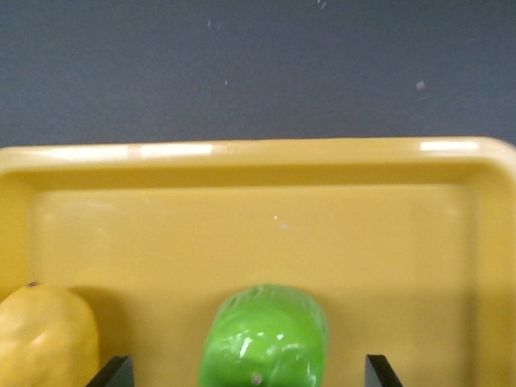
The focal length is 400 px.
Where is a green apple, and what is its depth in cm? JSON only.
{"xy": [265, 358], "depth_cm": 17.3}
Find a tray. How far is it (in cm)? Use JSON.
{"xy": [275, 160], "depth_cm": 22.7}
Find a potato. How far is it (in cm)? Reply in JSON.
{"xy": [39, 354], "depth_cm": 20.0}
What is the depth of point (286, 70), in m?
0.247
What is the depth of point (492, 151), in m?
0.221
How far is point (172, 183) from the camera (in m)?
0.247
